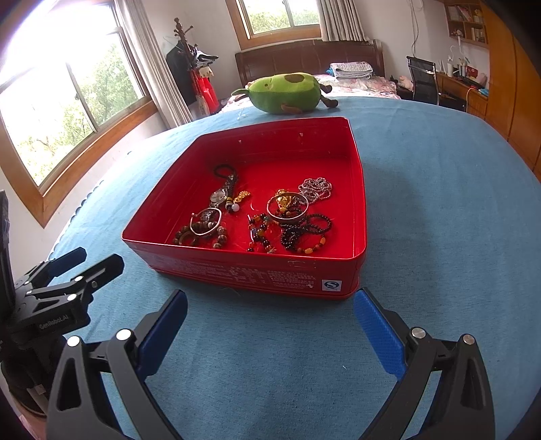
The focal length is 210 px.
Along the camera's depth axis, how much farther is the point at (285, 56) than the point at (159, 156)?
132 cm
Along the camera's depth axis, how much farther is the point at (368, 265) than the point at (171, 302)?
9 cm
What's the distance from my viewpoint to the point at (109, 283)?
24 cm
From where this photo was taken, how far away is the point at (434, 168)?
24 cm
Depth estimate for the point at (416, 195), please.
22 cm
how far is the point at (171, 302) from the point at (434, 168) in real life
37 cm
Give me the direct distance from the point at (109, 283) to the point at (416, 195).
46 cm
